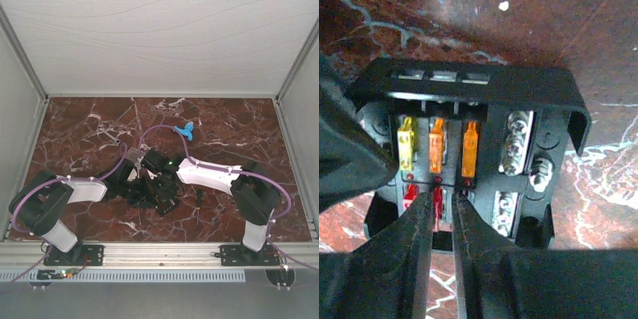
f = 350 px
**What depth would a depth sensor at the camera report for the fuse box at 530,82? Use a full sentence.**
Along the camera's viewing axis, the fuse box at 530,82 is 127 millimetres out.

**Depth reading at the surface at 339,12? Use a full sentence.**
Relative to the camera, the surface at 339,12 sits at a depth of 132 millimetres.

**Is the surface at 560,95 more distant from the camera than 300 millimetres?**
no

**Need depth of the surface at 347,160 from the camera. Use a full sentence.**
The camera sees the surface at 347,160 at a depth of 113 millimetres.

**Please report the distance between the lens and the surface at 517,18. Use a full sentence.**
The estimated depth of the surface at 517,18 from the camera is 131 millimetres.

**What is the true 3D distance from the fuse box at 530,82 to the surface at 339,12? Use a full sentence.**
The fuse box at 530,82 and the surface at 339,12 sit about 80 millimetres from each other.

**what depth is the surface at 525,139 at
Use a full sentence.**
The depth of the surface at 525,139 is 134 millimetres.

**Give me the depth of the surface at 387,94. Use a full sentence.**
The camera is separated from the surface at 387,94 by 116 millimetres.

